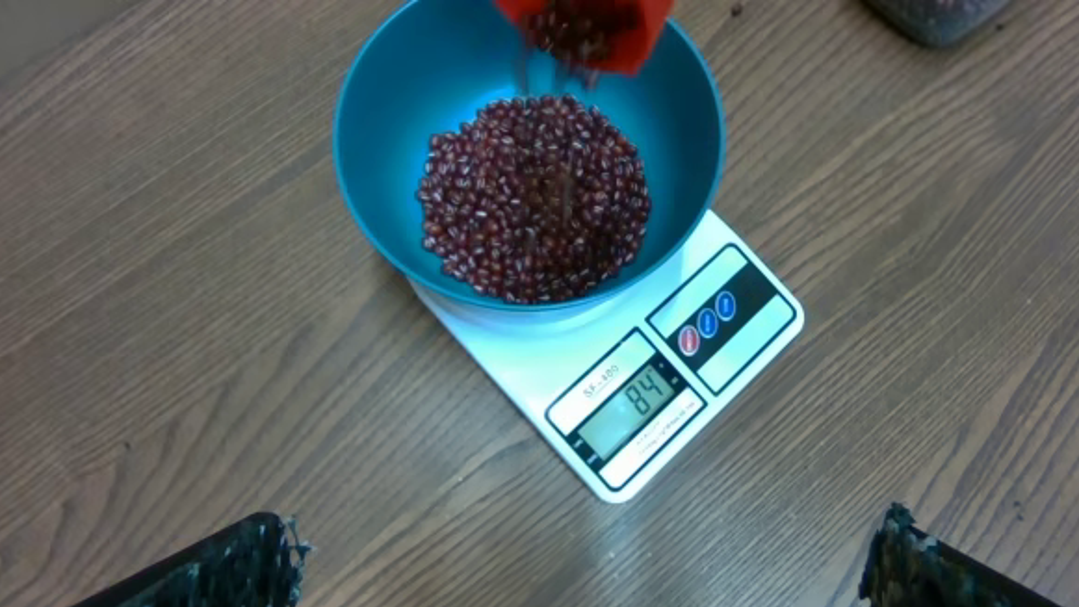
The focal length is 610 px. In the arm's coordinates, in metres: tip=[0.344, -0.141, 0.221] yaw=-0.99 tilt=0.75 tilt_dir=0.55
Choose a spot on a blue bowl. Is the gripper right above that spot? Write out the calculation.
Blue bowl: pixel (433, 67)
Spot straight below the gripper: (572, 527)
Offset right in the image ≈ -0.072 m
Offset up in the image ≈ 0.216 m
Image right, in the arm's axes = (cos(yaw), sin(yaw)) = (cos(-0.99), sin(-0.99)) = (0.549, -0.836)
Image up, in the arm's axes = (-sin(yaw), cos(yaw)) = (0.836, 0.549)
Move = offset right × image right + offset up × image up = -0.072 × (0.549, -0.836) + 0.216 × (0.836, 0.549) = (0.141, 0.179) m
Target = tip + move = (0.344, -0.141) + (0.141, 0.179) = (0.485, 0.038) m
Length of the move = √(0.141² + 0.179²) = 0.228 m
Lined up (within 0.02 m)? 0.228 ≥ 0.02, so no
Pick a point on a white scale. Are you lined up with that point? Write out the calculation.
White scale: pixel (619, 370)
Spot straight below the gripper: (572, 527)
Offset right in the image ≈ 0.023 m
Offset up in the image ≈ 0.077 m
Image right, in the arm's axes = (cos(yaw), sin(yaw)) = (cos(-0.99), sin(-0.99)) = (0.549, -0.836)
Image up, in the arm's axes = (-sin(yaw), cos(yaw)) = (0.836, 0.549)
Move = offset right × image right + offset up × image up = 0.023 × (0.549, -0.836) + 0.077 × (0.836, 0.549) = (0.077, 0.023) m
Target = tip + move = (0.344, -0.141) + (0.077, 0.023) = (0.421, -0.118) m
Length of the move = √(0.077² + 0.023²) = 0.080 m
Lined up (within 0.02 m)? 0.080 ≥ 0.02, so no
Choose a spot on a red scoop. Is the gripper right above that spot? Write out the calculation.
Red scoop: pixel (632, 45)
Spot straight below the gripper: (572, 527)
Offset right in the image ≈ 0.015 m
Offset up in the image ≈ 0.142 m
Image right, in the arm's axes = (cos(yaw), sin(yaw)) = (cos(-0.99), sin(-0.99)) = (0.549, -0.836)
Image up, in the arm's axes = (-sin(yaw), cos(yaw)) = (0.836, 0.549)
Move = offset right × image right + offset up × image up = 0.015 × (0.549, -0.836) + 0.142 × (0.836, 0.549) = (0.127, 0.065) m
Target = tip + move = (0.344, -0.141) + (0.127, 0.065) = (0.471, -0.076) m
Length of the move = √(0.127² + 0.065²) = 0.143 m
Lined up (within 0.02 m)? 0.143 ≥ 0.02, so no
